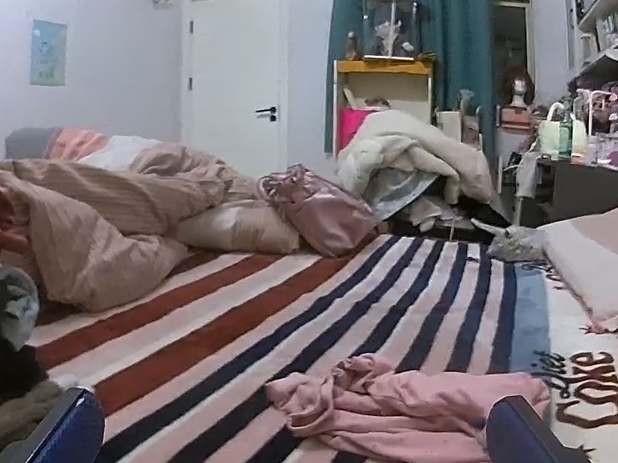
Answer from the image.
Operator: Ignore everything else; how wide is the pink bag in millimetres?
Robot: Probably around 155 millimetres.
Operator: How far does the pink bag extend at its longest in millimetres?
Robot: around 272 millimetres
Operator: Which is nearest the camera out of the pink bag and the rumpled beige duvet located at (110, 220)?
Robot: The rumpled beige duvet, it seems.
